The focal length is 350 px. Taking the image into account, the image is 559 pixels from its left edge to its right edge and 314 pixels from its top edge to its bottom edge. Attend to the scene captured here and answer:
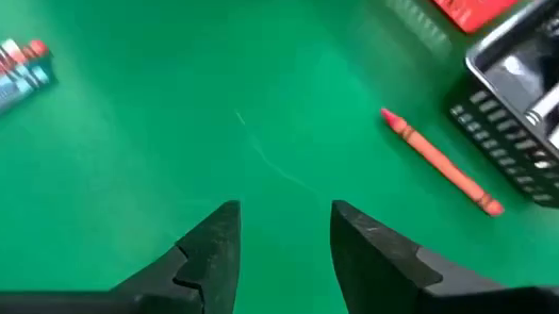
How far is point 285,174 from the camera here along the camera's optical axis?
209mm

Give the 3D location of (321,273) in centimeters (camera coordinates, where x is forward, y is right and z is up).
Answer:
(19.5, 2.3, -6.5)

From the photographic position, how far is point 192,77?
0.22m

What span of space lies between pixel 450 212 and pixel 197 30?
7.83 inches

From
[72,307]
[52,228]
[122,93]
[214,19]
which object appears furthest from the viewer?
[214,19]

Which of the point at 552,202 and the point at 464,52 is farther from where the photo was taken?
the point at 464,52

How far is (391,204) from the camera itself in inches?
8.32

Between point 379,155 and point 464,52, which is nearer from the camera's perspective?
point 379,155

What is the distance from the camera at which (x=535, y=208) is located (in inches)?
8.69

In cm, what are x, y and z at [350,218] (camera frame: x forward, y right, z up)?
(9.2, 1.9, -1.6)

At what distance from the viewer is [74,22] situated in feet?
0.73

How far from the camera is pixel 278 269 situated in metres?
0.19

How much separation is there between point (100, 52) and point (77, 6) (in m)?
0.04

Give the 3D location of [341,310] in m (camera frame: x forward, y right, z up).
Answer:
(0.191, 0.034, -0.084)

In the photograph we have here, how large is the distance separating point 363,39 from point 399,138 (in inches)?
2.91

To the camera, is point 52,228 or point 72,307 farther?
point 52,228

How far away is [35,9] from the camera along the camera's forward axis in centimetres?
22.3

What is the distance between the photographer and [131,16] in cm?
22.9

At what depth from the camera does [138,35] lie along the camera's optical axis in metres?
0.23

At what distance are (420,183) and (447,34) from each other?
0.370 ft

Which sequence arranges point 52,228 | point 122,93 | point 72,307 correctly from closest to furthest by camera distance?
point 72,307
point 52,228
point 122,93

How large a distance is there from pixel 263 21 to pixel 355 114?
89 mm

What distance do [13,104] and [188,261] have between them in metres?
0.21
